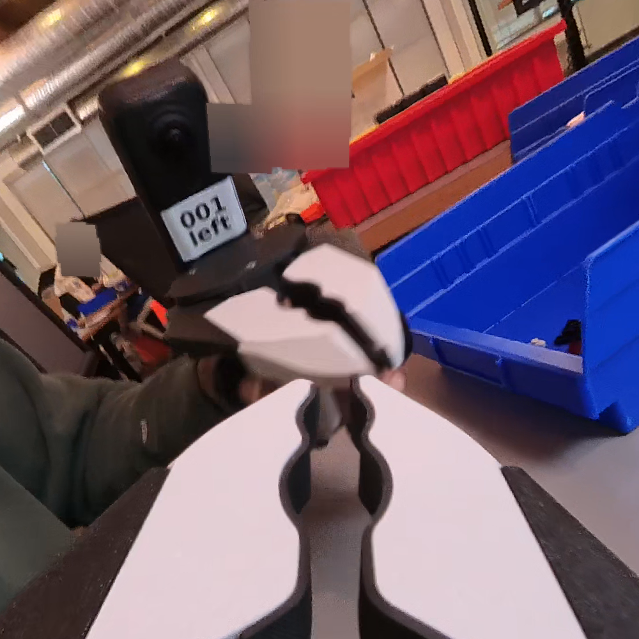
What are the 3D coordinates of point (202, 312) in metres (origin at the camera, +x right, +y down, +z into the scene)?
(-0.050, 0.001, 0.230)

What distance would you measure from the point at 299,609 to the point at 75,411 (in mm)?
413

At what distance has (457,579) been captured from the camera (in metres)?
0.067

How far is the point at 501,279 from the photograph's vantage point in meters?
0.432

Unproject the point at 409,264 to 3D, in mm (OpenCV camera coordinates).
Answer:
(72, -37, 416)

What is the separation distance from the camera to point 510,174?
17.07 inches

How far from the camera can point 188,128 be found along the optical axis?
24.4 centimetres

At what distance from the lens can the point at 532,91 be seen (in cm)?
80.9

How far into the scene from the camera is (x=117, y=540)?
0.076 m

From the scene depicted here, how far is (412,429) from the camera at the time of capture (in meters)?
0.103

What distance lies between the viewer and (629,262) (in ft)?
0.714

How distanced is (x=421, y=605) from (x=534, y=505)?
0.097 feet

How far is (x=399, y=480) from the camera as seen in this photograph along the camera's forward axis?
0.088 m

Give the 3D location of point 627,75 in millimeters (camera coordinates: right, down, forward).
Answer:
(298, -224, 538)
